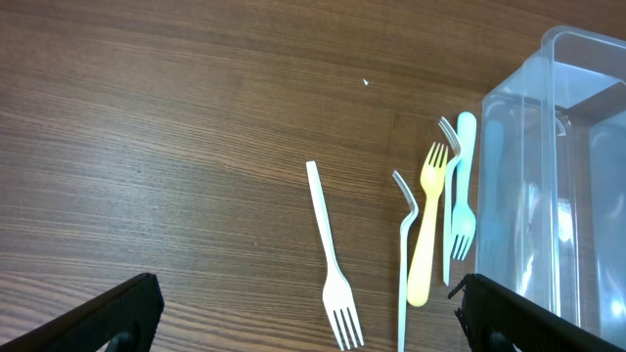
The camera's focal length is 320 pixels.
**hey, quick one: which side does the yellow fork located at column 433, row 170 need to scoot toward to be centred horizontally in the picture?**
left

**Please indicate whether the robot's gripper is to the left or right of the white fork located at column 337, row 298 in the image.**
left

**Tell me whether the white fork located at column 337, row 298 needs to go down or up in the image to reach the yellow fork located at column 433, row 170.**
up

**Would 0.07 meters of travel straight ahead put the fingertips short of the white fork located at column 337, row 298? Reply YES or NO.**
YES

